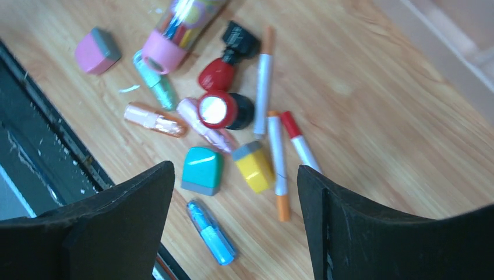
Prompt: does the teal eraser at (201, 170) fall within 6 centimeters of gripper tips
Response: nope

